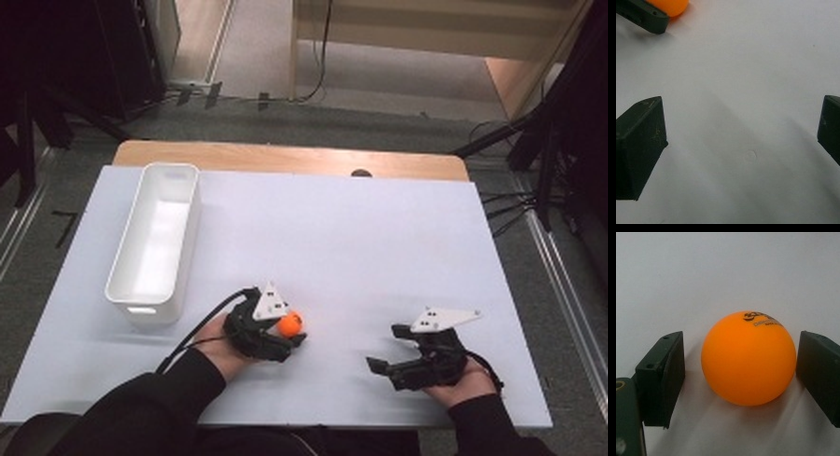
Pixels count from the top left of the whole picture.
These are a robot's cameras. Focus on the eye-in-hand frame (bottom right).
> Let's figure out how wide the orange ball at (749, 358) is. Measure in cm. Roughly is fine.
4 centimetres
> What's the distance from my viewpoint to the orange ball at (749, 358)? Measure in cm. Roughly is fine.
7 centimetres
